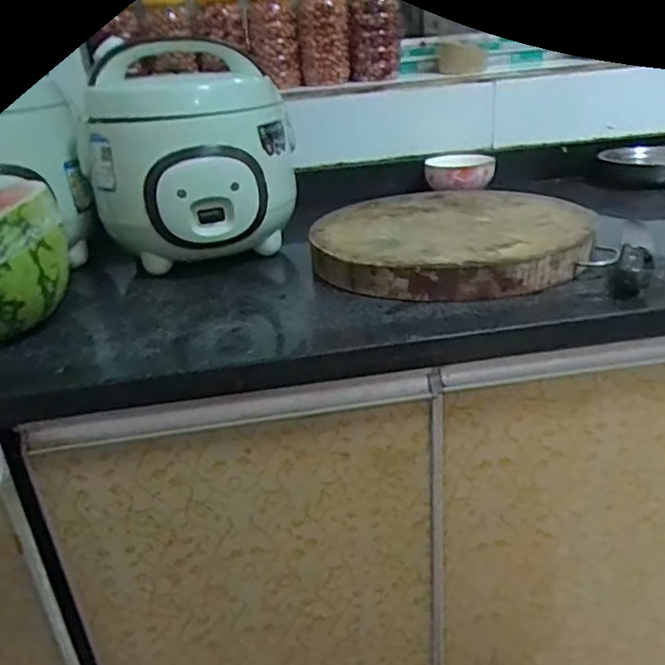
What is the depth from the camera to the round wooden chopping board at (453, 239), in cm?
73.1
